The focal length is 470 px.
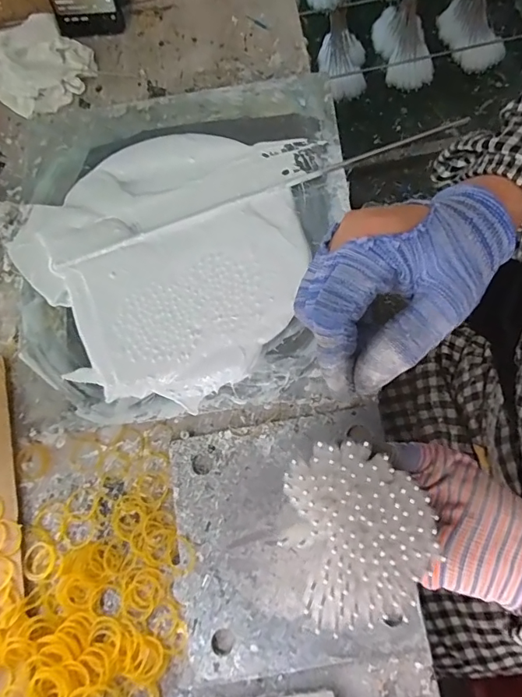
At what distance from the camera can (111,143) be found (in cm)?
50.9

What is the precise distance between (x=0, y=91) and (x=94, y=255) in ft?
0.796

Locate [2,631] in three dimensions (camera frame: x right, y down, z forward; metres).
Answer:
(-0.207, 0.227, 0.425)

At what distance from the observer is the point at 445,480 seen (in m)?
0.326

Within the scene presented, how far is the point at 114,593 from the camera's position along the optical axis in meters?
0.433

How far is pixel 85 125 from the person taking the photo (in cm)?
51.6

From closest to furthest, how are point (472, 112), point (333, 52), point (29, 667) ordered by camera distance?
1. point (29, 667)
2. point (333, 52)
3. point (472, 112)

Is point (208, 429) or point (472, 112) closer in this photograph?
point (208, 429)

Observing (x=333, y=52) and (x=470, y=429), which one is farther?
(x=333, y=52)

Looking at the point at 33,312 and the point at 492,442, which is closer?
the point at 492,442

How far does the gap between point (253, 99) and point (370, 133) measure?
80.6 centimetres

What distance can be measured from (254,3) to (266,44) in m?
0.060

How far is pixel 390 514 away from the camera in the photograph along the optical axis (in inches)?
10.63

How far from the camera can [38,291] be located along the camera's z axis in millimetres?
485

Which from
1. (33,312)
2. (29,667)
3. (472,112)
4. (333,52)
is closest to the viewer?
(29,667)

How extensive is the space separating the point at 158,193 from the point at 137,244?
0.061m

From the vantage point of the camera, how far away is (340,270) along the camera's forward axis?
0.755ft

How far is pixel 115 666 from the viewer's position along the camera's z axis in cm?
41.6

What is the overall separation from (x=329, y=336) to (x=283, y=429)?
0.215 metres

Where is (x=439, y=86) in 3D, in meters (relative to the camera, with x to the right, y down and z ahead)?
(0.494, -0.729, 1.219)

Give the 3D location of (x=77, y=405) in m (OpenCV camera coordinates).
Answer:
(-0.169, 0.051, 0.462)

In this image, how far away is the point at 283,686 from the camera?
39.9 cm

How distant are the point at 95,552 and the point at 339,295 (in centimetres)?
34.3
